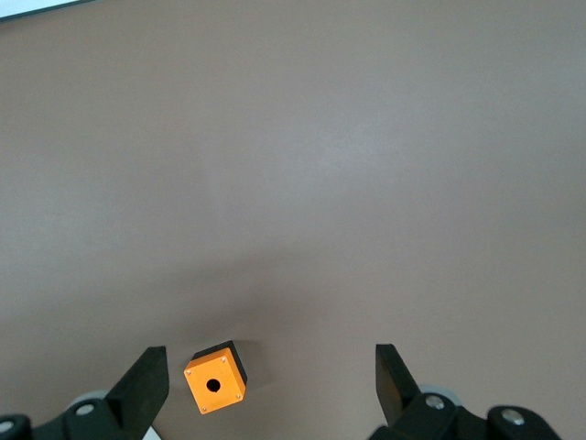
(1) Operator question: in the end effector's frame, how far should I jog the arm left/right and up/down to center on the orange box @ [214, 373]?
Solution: 4.4 inches to the left and 8.7 inches down
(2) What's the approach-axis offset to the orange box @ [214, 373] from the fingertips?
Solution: roughly 14.4 inches
